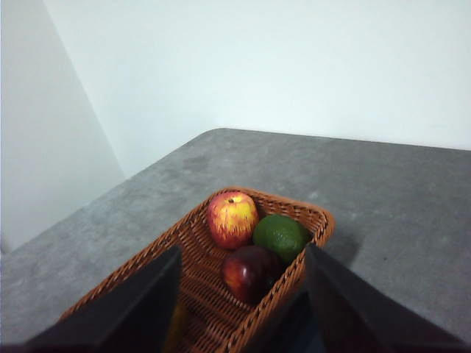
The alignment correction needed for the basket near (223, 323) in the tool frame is 2 centimetres left and 21 centimetres down.
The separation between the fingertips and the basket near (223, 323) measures 27 centimetres.
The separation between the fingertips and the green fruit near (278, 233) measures 27 centimetres.
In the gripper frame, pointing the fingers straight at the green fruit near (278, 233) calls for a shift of 4 centimetres right and 13 centimetres down.
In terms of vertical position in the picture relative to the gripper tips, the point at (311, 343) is further down.
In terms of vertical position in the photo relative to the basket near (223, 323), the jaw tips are further up.
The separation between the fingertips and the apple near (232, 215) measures 30 centimetres.
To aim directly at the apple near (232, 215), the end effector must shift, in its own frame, down.
